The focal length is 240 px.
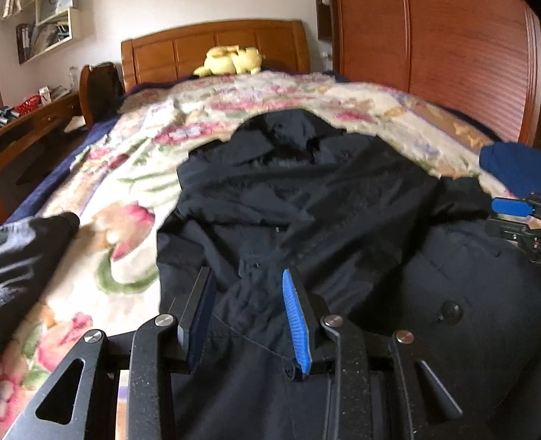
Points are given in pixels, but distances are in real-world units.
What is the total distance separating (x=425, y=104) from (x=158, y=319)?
953 mm

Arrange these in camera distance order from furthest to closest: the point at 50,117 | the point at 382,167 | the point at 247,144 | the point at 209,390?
the point at 50,117 > the point at 247,144 > the point at 382,167 > the point at 209,390

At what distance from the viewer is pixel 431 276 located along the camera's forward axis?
197 millimetres

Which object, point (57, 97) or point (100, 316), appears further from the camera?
point (57, 97)

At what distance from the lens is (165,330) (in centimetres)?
6.9

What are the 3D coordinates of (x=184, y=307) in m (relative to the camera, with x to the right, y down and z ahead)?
(-0.032, 0.033, 0.083)

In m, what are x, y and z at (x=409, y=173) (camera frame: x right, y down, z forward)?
(0.212, -0.068, 0.321)

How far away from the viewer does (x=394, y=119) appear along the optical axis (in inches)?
26.77

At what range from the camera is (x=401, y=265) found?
21.2 cm

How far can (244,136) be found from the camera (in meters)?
0.469

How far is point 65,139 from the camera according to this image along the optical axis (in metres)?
1.007

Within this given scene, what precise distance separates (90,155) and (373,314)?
2.671ft

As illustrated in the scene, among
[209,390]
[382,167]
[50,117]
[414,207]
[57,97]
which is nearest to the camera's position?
[209,390]

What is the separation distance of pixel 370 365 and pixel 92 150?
0.872m

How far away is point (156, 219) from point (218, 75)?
1.361m

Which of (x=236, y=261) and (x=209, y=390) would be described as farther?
(x=236, y=261)

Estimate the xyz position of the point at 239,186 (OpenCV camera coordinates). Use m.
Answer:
(-0.044, -0.048, 0.341)

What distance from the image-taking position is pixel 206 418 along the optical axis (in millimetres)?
121

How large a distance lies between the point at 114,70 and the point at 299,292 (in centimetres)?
183.9

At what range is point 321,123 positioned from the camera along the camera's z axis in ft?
1.512

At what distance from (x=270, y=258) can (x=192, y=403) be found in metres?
0.146

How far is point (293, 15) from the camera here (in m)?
1.434

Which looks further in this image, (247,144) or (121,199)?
(247,144)
